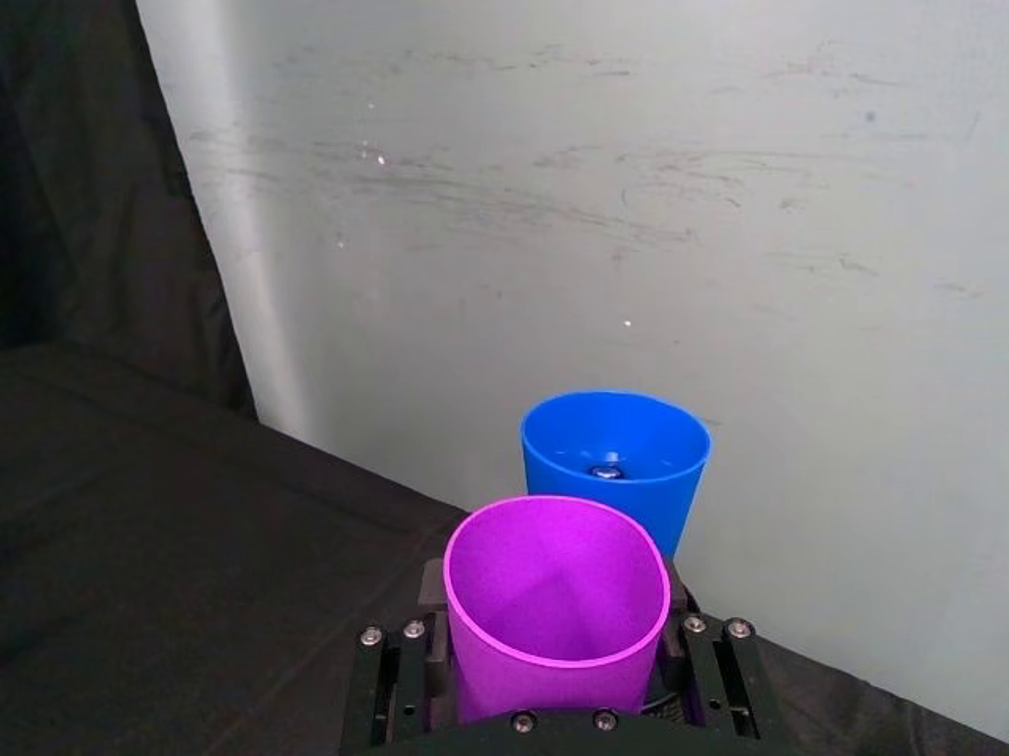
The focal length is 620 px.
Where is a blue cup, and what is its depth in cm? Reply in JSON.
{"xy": [625, 449], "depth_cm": 23.7}
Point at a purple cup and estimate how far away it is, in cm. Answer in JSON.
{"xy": [555, 578], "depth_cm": 15.6}
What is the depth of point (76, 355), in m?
0.686
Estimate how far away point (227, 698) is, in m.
0.318
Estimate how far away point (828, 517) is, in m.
0.618
